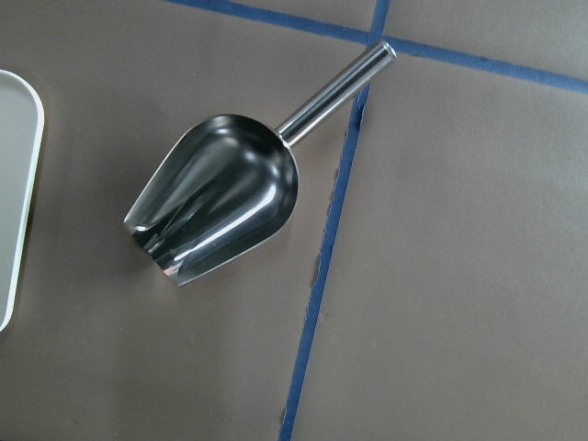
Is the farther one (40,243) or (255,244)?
(40,243)

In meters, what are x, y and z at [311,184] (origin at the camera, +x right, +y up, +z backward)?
(0.014, 0.028, -0.345)

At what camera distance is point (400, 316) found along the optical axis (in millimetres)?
354

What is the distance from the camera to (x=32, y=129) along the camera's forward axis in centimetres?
33.7

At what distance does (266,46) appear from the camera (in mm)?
335

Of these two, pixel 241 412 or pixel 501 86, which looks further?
pixel 241 412

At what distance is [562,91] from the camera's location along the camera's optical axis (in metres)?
0.337

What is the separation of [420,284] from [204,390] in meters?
0.202

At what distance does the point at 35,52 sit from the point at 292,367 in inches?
12.96

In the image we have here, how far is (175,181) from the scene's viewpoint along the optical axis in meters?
0.317

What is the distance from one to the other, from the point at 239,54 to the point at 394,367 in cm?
28.5

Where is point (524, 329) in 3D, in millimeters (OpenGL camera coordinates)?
(191, -92, -355)

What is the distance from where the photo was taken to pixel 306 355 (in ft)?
1.170

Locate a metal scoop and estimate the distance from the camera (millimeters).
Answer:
(216, 198), 320 millimeters

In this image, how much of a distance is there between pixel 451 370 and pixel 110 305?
291mm

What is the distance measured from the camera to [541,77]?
336mm

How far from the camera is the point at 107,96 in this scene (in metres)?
0.339

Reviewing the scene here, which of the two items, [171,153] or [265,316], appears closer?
[171,153]
